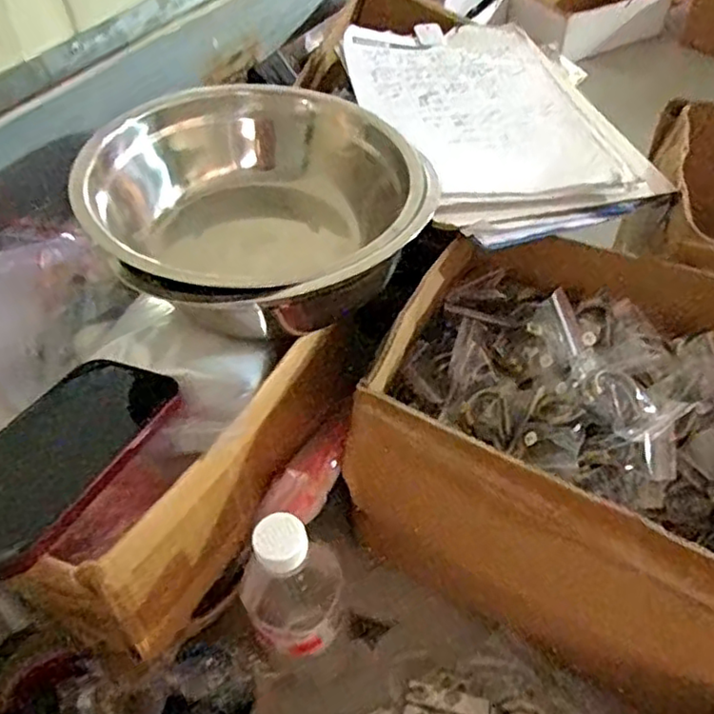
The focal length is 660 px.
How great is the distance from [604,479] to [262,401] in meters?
0.243

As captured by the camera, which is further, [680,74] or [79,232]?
[680,74]

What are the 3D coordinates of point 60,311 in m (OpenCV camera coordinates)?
(-0.245, -0.037, 0.549)

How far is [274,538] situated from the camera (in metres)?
0.396

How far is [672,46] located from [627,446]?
1002 millimetres

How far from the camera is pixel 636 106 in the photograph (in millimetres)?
1192

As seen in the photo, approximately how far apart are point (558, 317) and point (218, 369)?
10.59 inches

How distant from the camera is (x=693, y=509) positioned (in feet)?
1.499

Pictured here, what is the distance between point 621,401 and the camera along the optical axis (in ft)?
1.561

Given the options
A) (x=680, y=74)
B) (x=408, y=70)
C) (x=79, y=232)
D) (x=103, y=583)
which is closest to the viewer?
(x=103, y=583)

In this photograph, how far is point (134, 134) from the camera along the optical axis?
0.526 metres

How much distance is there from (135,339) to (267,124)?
0.214m

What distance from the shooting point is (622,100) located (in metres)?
1.187

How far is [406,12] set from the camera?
78.0 cm

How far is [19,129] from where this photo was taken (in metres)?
0.509

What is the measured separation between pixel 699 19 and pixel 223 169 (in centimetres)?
101.9

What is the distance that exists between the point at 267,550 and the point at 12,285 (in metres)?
0.318

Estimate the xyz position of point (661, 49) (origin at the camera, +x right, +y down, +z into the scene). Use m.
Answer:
(0.534, -0.541, 1.154)

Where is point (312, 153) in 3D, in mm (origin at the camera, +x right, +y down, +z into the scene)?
(-36, -165, 535)

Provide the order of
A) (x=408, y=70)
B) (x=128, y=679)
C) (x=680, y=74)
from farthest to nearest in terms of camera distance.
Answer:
(x=680, y=74) > (x=408, y=70) > (x=128, y=679)

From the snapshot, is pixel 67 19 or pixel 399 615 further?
pixel 399 615

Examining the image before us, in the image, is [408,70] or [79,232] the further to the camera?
[408,70]

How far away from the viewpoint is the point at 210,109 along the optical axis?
54.6 cm
